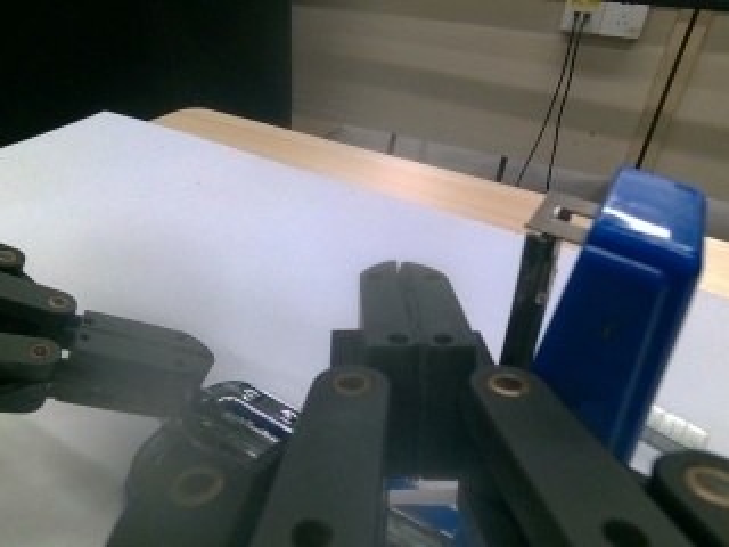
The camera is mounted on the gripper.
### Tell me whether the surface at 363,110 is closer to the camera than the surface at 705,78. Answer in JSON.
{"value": false}

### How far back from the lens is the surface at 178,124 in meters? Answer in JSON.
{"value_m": 0.491}

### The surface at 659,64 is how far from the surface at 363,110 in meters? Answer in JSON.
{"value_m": 0.766}

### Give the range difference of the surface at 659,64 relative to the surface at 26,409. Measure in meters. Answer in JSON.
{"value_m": 1.004}

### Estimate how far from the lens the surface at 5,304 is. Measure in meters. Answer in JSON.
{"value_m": 0.136}

